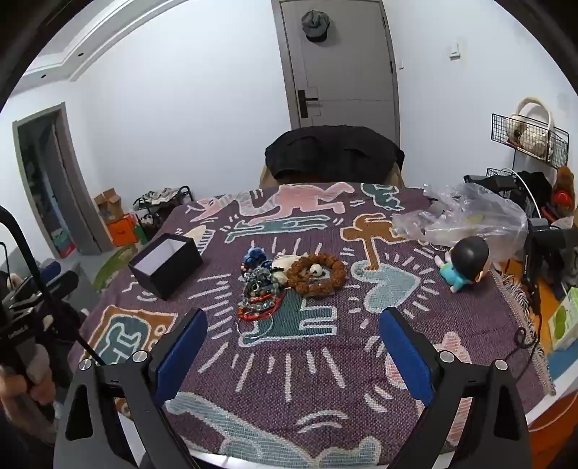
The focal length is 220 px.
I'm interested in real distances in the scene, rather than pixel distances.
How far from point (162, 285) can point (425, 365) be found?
0.39m

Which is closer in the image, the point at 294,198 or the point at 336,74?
the point at 294,198

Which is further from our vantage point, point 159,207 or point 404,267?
point 159,207

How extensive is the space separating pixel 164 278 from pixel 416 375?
38.3 cm

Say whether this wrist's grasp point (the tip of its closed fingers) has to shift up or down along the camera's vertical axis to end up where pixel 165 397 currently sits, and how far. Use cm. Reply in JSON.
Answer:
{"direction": "down", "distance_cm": 1.8}

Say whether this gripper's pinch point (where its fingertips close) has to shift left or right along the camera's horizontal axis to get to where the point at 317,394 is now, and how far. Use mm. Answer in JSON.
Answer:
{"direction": "right", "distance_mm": 26}

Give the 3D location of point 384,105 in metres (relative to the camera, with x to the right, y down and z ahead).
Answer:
(0.740, -1.144, 1.404)

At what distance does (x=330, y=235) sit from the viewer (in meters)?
0.44

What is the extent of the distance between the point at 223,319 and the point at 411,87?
5.662 feet

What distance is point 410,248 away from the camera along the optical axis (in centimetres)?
37.4

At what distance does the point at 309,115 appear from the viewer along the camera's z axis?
59.56 inches

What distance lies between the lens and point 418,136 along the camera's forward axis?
1.21 meters

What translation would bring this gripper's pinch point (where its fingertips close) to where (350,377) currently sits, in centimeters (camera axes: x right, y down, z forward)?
(6.3, 10.6, 8.2)

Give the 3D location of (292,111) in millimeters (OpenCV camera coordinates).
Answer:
(0, -1067, 1502)

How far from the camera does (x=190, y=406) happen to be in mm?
192

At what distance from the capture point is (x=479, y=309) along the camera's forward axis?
23.2cm

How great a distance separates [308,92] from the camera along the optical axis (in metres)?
1.40

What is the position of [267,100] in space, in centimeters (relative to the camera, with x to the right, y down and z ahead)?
(-19.5, -115.9, 145.6)

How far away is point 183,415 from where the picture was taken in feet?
0.60

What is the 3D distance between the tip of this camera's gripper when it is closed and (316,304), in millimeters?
186

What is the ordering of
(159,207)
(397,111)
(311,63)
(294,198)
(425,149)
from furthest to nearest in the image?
1. (159,207)
2. (397,111)
3. (311,63)
4. (425,149)
5. (294,198)

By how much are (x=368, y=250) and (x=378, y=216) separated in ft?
0.44

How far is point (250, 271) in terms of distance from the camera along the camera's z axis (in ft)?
1.21

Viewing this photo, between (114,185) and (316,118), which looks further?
(114,185)

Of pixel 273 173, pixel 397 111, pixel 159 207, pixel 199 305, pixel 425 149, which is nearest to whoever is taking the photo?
pixel 199 305

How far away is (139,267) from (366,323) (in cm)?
42.7

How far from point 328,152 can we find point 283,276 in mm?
564
